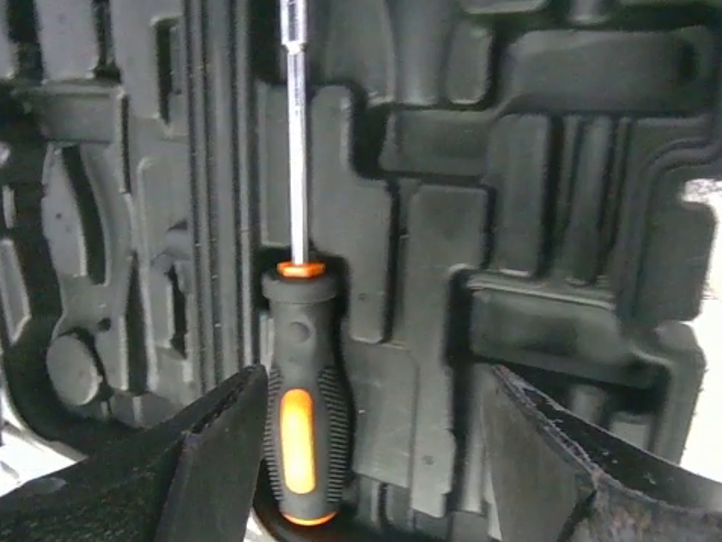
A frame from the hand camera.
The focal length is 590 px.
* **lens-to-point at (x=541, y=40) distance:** 15.8cm
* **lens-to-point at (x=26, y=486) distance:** 7.3cm
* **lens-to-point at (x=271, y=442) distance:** 20.4cm
